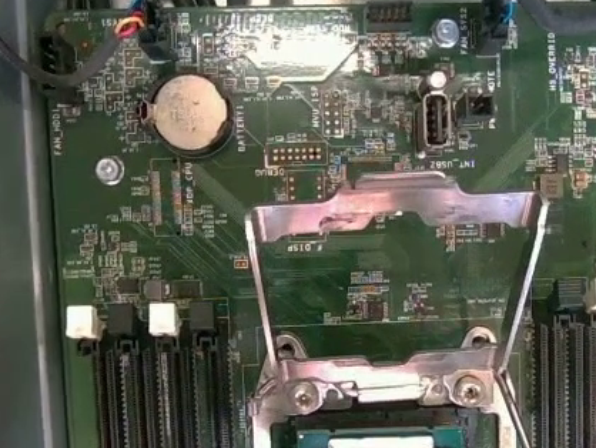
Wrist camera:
(1) Could you estimate how far the cpu cover at column 395, row 199 is from the camera (cm)? Tell me briefly.
Solution: Around 15.9 cm.
(2) Please give distance of point column 360, row 256 from the cpu cover at column 395, row 199. Answer in cm. Tell me briefly.
Solution: 1.9 cm or so.
(3) Could you estimate how far point column 320, row 244 is from the camera (cm)? Answer in a sentence.
Solution: It's 16.0 cm away.
(4) how far is point column 315, row 283 from point column 297, row 228 in real life
Answer in cm. Tell me briefly.
Solution: Roughly 1.6 cm.
(5) If I'm looking through this camera, how far away is point column 360, row 256 (cm)? Tell me briefly.
Solution: Roughly 16.0 cm.
(6) Let me know the depth of point column 69, row 290. Answer in cm. Tell me briefly.
Solution: 16.3 cm, roughly.
